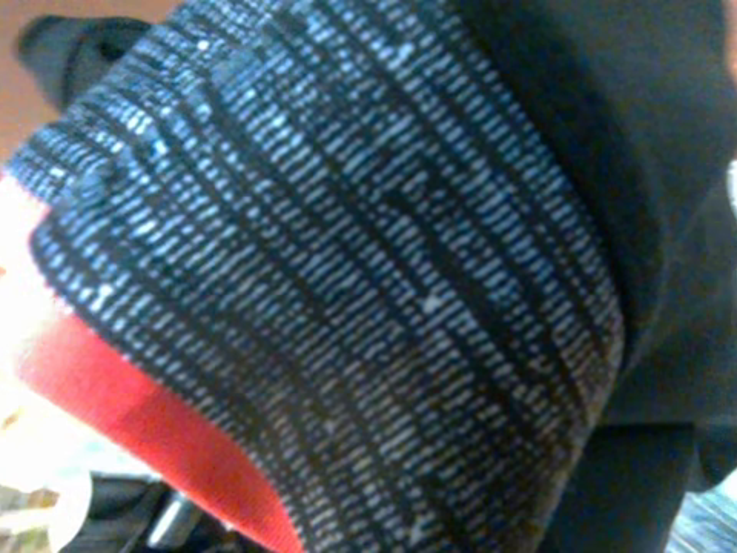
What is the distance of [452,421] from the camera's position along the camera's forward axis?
6.8 cm

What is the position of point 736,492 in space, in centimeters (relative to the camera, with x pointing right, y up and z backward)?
(27.3, -16.0, -34.6)

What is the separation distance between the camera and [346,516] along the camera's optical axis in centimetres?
6.9

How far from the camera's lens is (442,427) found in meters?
0.068

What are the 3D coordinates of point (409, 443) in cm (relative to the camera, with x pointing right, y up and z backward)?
(0.6, -2.3, -6.8)

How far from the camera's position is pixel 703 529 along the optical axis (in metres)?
0.348

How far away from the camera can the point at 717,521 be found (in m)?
0.346

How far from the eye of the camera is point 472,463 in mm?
68

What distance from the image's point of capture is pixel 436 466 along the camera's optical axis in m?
0.068

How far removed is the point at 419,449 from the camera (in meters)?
0.068

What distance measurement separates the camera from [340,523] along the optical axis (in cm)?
6.9

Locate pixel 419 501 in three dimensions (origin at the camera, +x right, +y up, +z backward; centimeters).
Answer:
(0.7, -3.1, -6.8)
